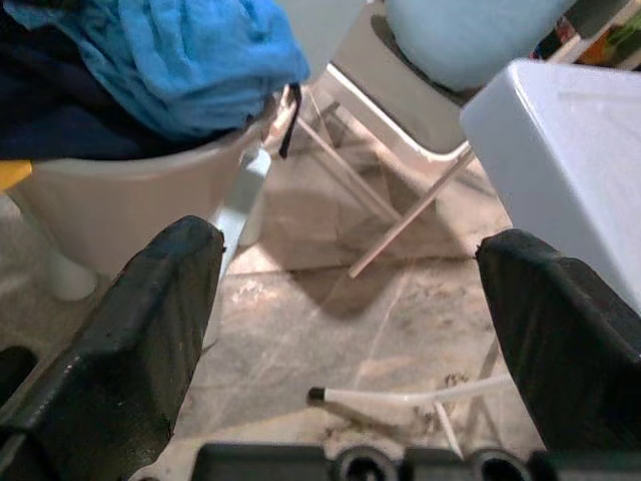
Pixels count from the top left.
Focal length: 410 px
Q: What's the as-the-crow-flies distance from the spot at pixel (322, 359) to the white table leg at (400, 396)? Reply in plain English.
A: That's roughly 18.8 centimeters.
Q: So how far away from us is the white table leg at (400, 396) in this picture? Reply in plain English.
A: Close to 83.1 centimeters.
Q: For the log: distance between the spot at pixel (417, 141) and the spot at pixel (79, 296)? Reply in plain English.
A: The distance is about 72.5 centimeters.
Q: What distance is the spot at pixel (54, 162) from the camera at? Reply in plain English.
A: It's roughly 29.8 centimeters from the lens.
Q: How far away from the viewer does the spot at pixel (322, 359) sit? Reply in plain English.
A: Around 91.3 centimeters.
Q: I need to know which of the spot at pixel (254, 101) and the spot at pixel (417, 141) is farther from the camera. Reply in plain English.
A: The spot at pixel (417, 141), it's more distant.
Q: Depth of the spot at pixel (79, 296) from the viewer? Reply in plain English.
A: Its depth is about 80.8 centimeters.
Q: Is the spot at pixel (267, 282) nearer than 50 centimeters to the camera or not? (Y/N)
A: N
